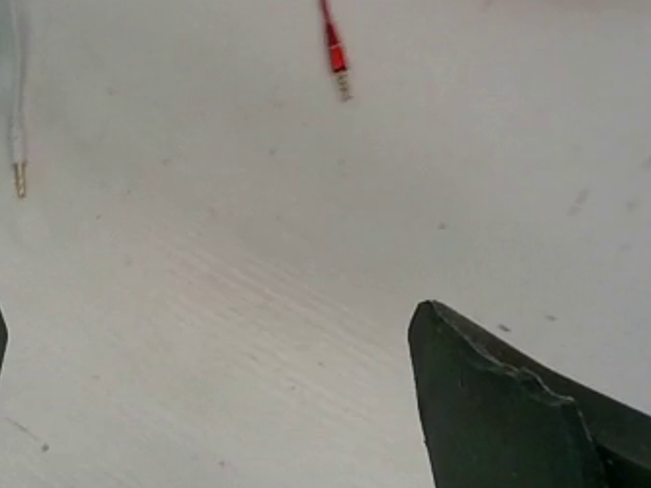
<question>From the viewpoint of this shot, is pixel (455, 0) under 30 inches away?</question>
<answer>Yes</answer>
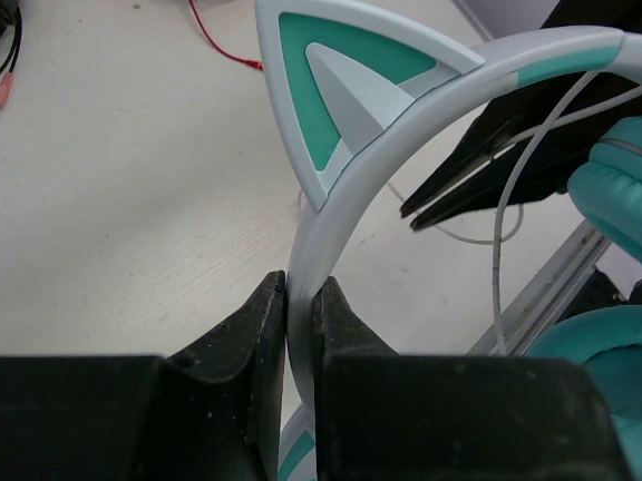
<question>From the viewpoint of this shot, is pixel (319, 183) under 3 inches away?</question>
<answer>No</answer>
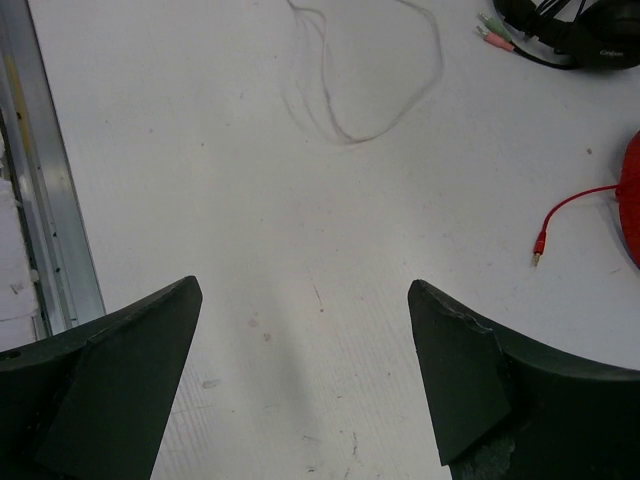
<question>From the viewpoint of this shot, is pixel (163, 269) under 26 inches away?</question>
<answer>Yes</answer>
